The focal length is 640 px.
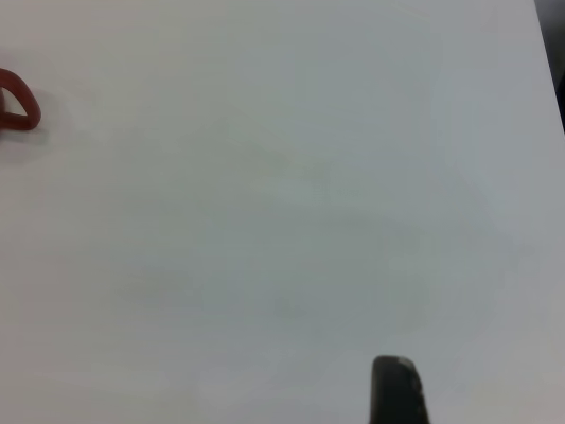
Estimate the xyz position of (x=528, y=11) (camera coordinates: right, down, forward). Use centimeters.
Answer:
(25.6, -20.9, 67.8)

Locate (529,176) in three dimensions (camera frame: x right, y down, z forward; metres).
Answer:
(0.216, -0.031, 0.565)

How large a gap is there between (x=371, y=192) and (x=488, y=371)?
16.9 cm

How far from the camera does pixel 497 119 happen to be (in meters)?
0.597

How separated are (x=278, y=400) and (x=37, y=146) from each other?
0.285 metres

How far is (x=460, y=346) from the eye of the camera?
0.477m

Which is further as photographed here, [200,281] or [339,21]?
[339,21]

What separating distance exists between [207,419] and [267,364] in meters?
0.056

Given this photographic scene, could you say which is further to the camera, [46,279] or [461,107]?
[461,107]

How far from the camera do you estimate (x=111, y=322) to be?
1.518 feet

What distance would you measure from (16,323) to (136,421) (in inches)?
4.39

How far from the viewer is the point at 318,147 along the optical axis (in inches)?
22.10

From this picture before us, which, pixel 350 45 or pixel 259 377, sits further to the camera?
pixel 350 45

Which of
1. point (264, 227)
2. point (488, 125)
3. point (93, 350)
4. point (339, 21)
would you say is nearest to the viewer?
point (93, 350)

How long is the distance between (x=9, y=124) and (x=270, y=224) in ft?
0.750

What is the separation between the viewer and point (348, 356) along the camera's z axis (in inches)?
18.32

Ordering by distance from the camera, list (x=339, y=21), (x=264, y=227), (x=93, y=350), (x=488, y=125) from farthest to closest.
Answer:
(x=339, y=21) → (x=488, y=125) → (x=264, y=227) → (x=93, y=350)

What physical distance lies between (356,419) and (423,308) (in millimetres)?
101

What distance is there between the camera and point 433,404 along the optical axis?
453mm

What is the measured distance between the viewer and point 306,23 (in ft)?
2.096

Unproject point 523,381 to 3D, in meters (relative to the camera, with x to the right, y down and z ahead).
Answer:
(0.174, 0.123, 0.467)

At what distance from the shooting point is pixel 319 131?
0.571 metres

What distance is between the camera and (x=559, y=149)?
23.03 inches
